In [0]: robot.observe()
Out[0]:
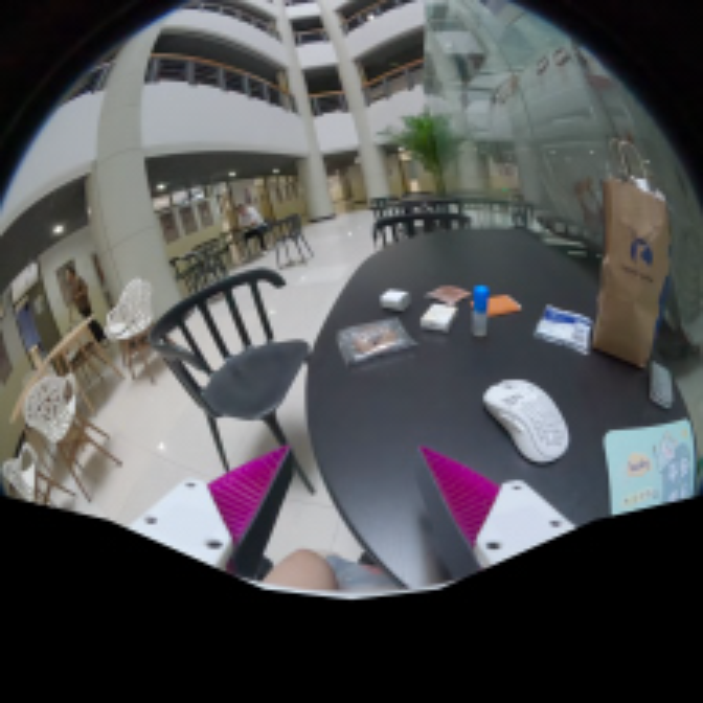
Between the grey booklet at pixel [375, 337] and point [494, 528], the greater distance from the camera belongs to the grey booklet at pixel [375, 337].
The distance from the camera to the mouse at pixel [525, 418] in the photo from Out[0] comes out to 23.0cm.
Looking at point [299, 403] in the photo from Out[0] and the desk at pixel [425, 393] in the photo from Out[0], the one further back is point [299, 403] in the photo from Out[0].
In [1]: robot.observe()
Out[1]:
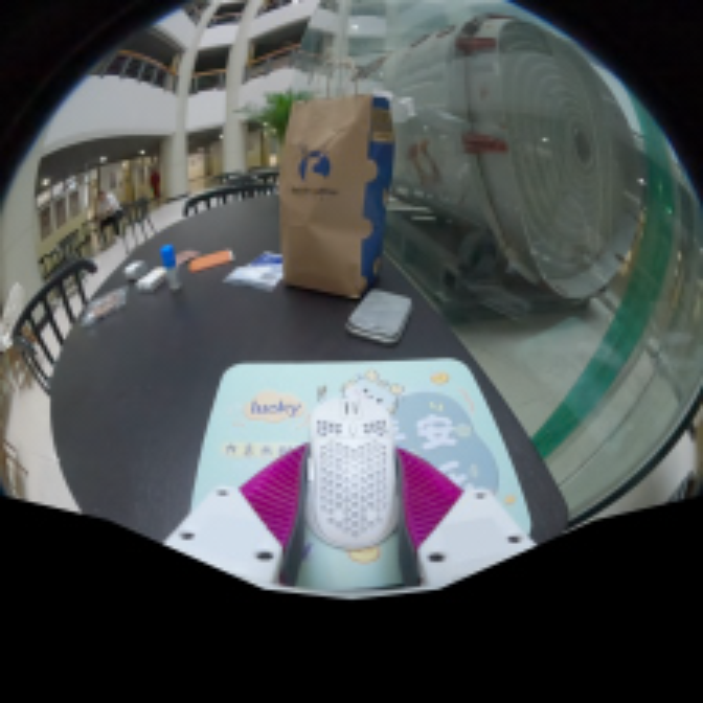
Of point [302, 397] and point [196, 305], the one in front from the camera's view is point [302, 397].
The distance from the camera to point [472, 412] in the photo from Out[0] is 29.3cm.
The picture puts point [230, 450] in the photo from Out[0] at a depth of 139.2cm.
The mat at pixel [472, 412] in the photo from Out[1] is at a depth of 24.1cm.
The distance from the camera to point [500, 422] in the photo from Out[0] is 26.7cm.
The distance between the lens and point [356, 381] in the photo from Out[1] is 26.9cm.
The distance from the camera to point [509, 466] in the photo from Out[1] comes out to 19.4cm.
